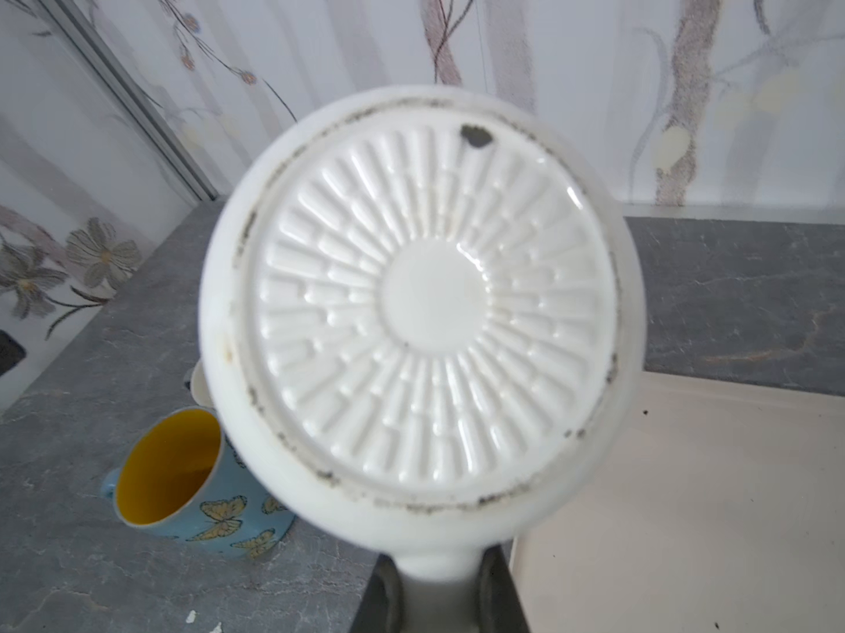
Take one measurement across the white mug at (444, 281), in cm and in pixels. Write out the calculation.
True span ≈ 8.4 cm
Opposite edges: (310, 522), (534, 120)
Apparent span = √((534 − 310)² + (522 − 120)²) = 460 px
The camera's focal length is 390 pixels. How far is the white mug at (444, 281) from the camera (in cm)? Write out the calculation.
Depth = focal length × true span / apparent span = 390 × 8.4 / 460 = 7.1 cm
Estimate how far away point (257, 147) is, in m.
0.66
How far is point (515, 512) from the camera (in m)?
0.07
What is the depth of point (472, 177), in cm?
7.9
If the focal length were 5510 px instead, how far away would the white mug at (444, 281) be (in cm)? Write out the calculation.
Depth = focal length × true span / apparent span = 5510 × 8.4 / 460 = 100.6 cm
